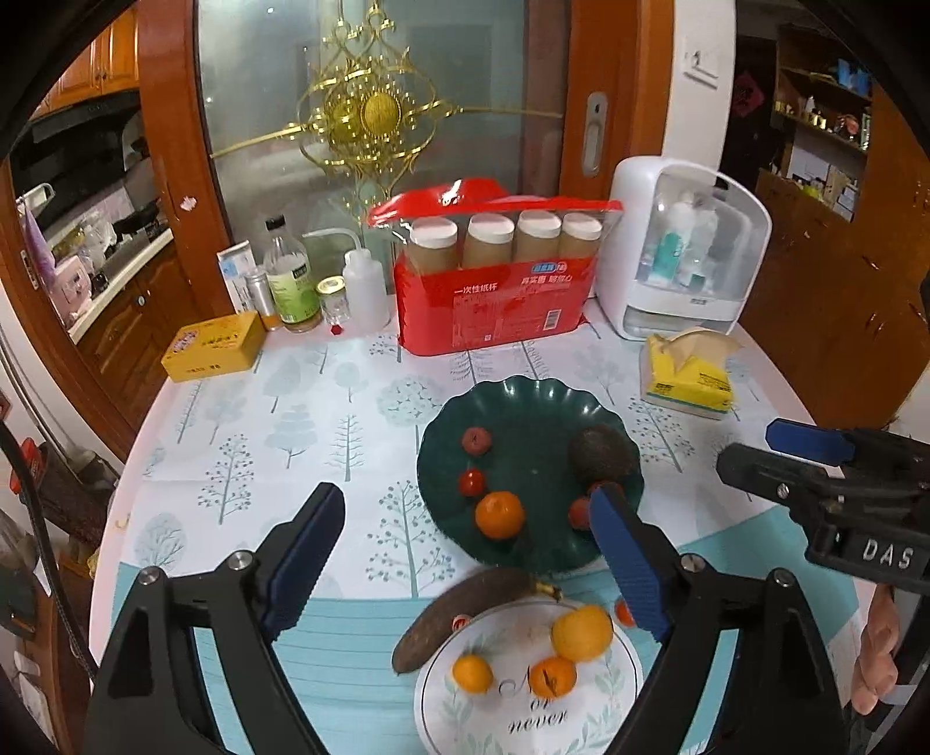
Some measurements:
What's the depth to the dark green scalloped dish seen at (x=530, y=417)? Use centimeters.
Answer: 42.2 cm
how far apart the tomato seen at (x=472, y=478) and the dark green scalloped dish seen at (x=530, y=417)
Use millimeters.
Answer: 118 mm
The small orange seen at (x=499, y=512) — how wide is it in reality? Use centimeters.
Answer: 4.6 cm
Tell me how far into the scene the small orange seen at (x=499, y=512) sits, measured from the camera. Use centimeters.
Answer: 30.8 cm
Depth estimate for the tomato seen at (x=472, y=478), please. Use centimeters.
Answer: 34.6 cm
